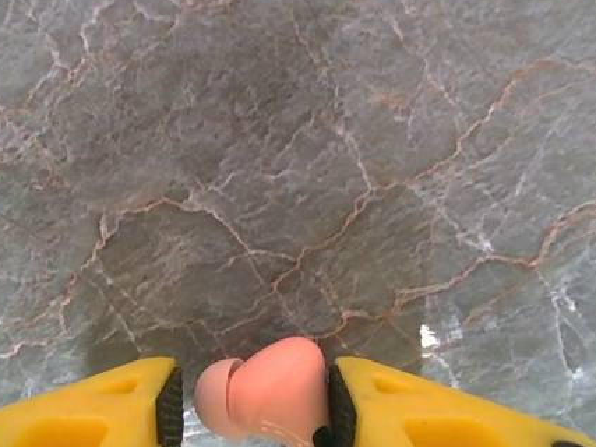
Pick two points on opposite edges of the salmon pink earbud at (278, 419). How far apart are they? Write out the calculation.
Physical span ≈ 2.1 cm
Edge pixels: (202, 423), (328, 418)
Apparent span = √((328 - 202)² + (423 - 418)²) = 126 px
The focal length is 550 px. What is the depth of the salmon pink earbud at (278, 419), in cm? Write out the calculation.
Depth = focal length · physical span / apparent span = 550 · 2.1 / 126 = 9.2 cm
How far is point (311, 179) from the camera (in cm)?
9.0
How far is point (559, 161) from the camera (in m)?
0.09
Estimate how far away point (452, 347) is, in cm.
9.6
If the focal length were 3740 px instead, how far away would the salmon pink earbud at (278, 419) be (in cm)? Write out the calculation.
Depth = focal length · physical span / apparent span = 3740 · 2.1 / 126 = 62.3 cm
